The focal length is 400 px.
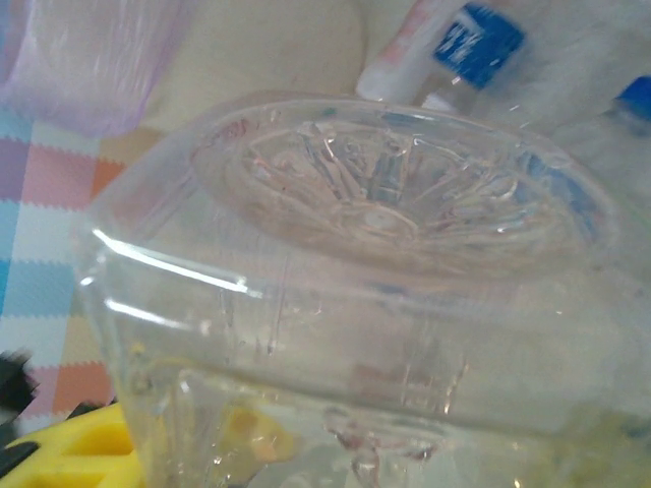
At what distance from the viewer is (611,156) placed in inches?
10.39

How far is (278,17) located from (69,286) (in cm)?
53.6

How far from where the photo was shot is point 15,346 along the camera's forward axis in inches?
23.85

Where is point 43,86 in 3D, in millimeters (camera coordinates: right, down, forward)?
(-215, -123, 307)

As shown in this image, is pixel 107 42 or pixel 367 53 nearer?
pixel 107 42

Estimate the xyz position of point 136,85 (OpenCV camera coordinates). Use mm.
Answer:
(-150, -130, 323)

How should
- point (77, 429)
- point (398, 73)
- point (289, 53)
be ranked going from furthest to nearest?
point (289, 53) > point (398, 73) > point (77, 429)

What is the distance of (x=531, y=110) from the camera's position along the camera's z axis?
27.9cm

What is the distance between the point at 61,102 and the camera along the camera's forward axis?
326 mm

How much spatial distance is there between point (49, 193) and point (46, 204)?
0.057 ft

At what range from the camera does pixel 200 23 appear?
315 mm

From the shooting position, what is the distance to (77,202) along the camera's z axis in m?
0.62

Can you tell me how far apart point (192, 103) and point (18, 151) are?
0.37 metres

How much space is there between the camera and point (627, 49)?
24.1 cm

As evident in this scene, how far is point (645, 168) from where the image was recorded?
25.9cm

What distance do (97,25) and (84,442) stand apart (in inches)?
12.27

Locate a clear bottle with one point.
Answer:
[407,203]
